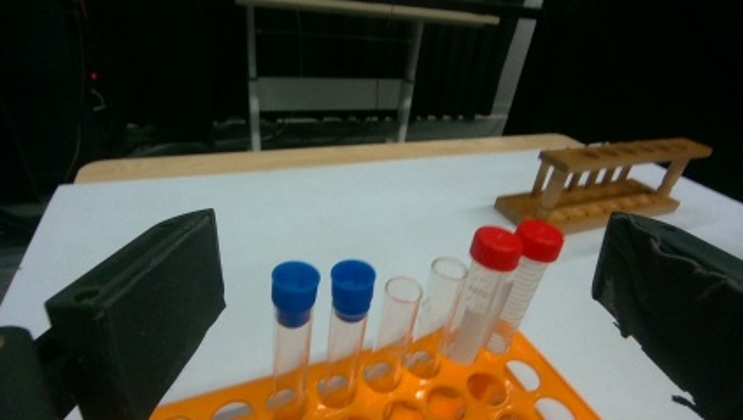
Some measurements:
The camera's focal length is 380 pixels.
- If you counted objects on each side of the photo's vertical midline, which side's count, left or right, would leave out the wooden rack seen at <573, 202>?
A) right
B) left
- B)
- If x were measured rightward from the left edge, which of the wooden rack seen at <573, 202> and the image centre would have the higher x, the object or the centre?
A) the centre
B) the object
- B)
